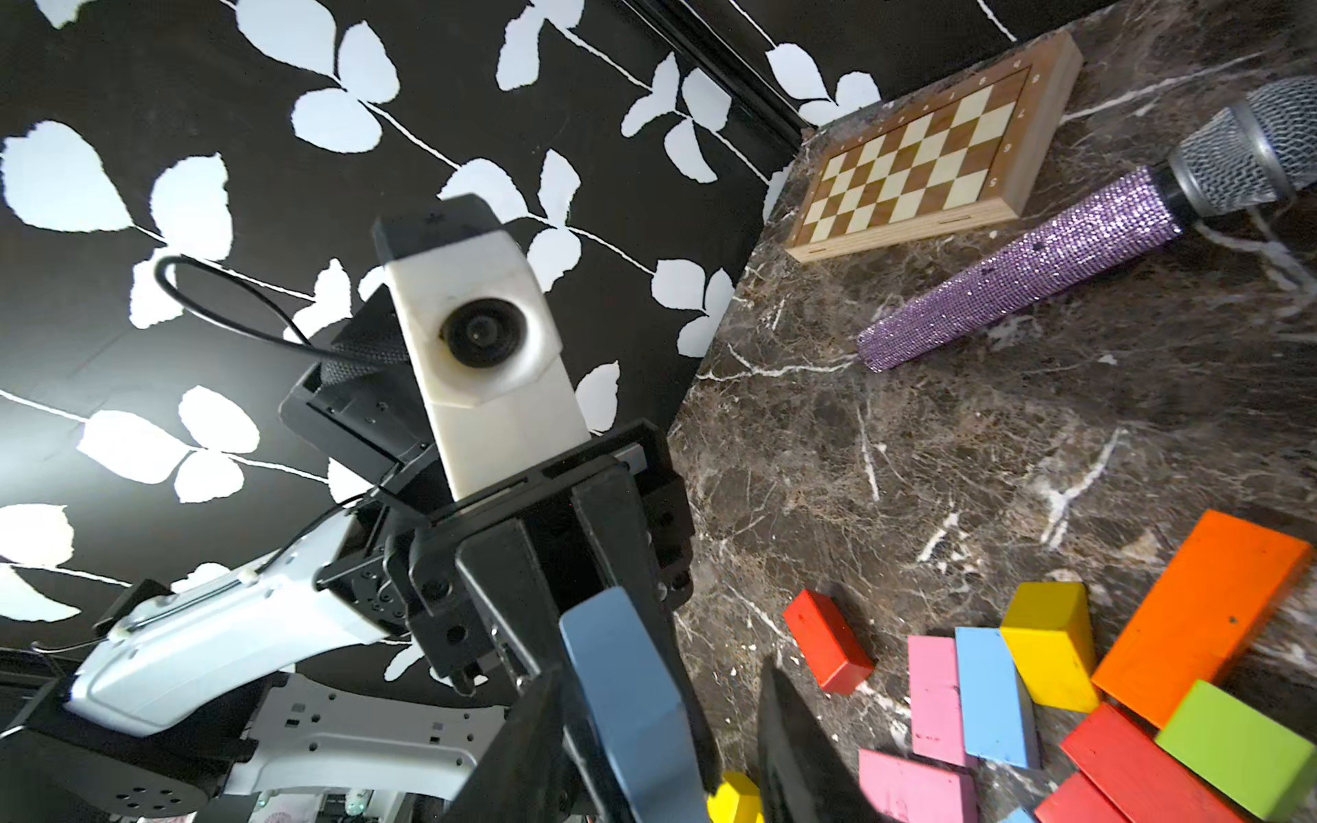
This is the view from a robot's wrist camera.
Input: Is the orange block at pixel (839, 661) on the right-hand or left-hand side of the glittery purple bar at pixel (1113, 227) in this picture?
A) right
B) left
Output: B
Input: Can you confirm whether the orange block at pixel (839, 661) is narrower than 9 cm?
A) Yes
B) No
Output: A
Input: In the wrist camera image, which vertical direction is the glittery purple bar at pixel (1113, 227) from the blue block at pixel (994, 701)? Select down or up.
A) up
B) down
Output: A
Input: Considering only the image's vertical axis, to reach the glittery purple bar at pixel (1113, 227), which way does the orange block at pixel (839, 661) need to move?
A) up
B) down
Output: A
